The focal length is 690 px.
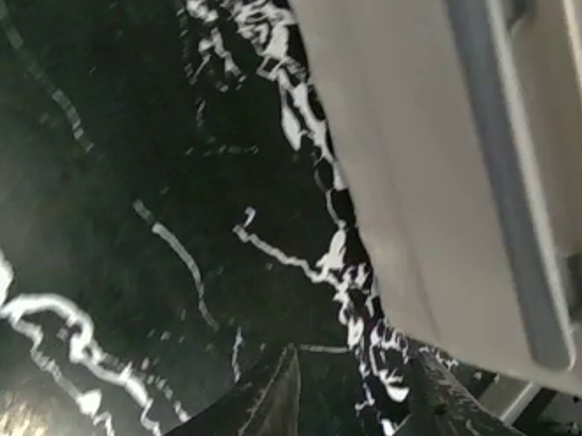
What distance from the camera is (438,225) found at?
0.232m

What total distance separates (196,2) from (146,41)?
25mm

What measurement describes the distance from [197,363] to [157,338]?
0.060 feet

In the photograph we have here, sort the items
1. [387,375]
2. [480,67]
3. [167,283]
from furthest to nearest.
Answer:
1. [387,375]
2. [167,283]
3. [480,67]

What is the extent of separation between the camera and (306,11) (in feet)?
0.854

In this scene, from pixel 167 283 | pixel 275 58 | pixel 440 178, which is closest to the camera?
pixel 440 178

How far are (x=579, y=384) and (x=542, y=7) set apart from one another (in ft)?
0.359

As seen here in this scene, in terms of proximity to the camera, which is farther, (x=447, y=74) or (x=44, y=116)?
(x=44, y=116)

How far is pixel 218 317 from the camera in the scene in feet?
0.838

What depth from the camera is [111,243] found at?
0.234m

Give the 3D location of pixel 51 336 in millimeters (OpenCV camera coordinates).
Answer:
(-75, 38, 222)

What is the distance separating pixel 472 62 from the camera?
15.5 cm

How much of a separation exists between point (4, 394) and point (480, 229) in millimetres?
155

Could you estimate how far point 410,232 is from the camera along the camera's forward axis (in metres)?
0.250

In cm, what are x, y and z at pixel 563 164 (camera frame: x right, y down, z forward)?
(6.9, -1.4, 16.8)

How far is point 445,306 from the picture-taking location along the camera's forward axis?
24.6cm

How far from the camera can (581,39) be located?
150 mm

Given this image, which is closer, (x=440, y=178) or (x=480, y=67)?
(x=480, y=67)

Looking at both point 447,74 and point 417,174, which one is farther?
point 417,174

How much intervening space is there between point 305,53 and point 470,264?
112 millimetres

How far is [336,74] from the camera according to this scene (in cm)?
25.8

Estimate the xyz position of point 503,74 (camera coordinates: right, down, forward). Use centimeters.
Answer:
(4.7, -3.2, 15.2)

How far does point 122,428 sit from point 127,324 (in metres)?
0.035
